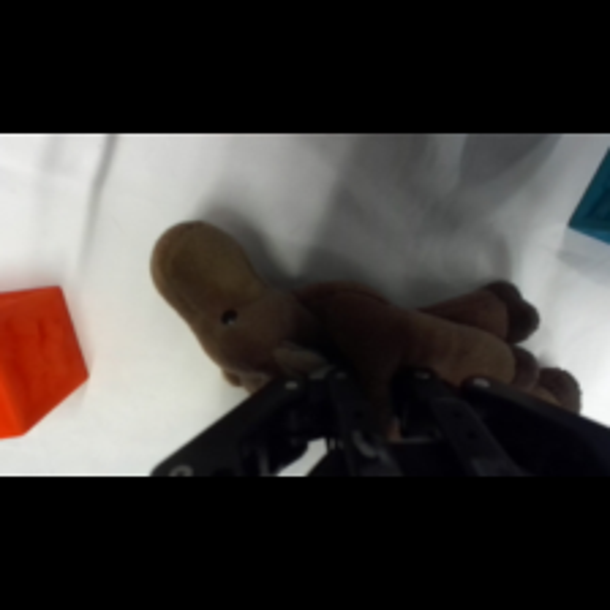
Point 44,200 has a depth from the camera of 16.6 cm.
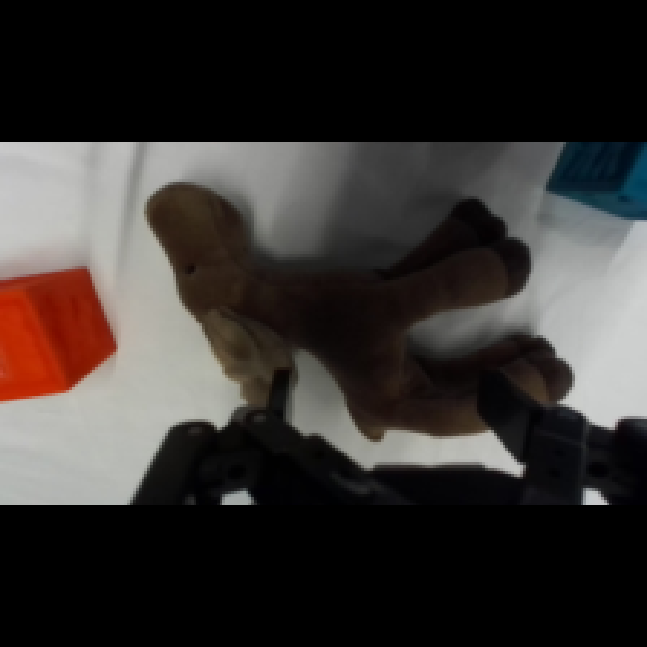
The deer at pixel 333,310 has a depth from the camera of 17.3 cm.
